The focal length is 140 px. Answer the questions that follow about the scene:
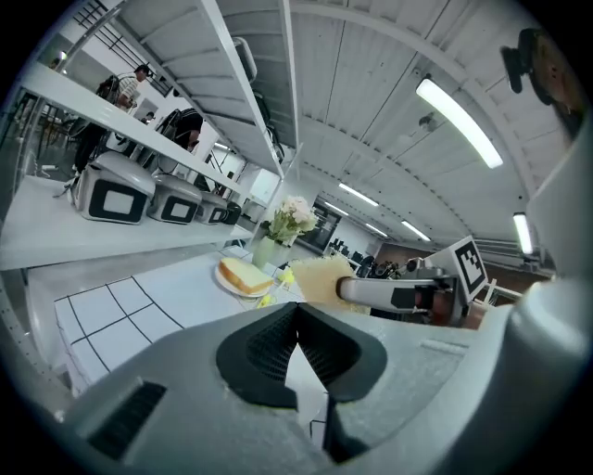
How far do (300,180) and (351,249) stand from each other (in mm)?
3057

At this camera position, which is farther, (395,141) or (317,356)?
(395,141)

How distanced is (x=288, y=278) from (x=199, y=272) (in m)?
0.284

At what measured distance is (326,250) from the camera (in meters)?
4.957

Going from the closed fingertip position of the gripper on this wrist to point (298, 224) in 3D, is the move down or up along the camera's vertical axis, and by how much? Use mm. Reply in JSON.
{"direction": "up", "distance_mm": 83}

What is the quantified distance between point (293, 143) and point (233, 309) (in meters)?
1.847

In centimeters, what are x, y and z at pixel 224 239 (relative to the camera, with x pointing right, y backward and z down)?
(-58.2, -105.5, 4.2)

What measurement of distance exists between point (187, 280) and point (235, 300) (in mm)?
112

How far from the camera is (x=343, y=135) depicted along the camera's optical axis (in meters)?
2.249

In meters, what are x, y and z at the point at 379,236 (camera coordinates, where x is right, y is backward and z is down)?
(3.058, -4.745, 0.053)

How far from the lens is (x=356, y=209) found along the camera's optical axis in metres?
4.557

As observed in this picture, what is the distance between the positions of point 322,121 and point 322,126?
108 mm

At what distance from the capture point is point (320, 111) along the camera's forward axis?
1995 mm

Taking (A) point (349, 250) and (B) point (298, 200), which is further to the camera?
(A) point (349, 250)

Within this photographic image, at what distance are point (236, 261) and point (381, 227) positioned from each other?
5320 mm

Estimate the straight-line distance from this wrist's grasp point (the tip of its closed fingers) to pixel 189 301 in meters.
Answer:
0.230

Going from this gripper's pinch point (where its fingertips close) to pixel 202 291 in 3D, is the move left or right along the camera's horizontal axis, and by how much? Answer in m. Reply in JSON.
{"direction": "left", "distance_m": 0.200}

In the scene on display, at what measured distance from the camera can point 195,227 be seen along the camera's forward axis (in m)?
0.853

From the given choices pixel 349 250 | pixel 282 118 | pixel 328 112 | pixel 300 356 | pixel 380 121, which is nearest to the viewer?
pixel 300 356

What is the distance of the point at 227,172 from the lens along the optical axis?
4039 millimetres

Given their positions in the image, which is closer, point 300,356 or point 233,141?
point 300,356

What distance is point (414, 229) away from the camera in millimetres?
3646

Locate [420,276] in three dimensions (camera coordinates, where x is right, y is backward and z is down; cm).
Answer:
(16.2, -14.5, 5.5)

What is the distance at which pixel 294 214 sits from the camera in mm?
413

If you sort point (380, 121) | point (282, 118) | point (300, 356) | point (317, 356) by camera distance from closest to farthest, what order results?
point (317, 356), point (300, 356), point (282, 118), point (380, 121)

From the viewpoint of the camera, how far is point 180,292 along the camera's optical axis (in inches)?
8.01

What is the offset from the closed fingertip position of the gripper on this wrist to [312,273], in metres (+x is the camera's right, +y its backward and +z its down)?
(0.009, -0.035, -0.013)
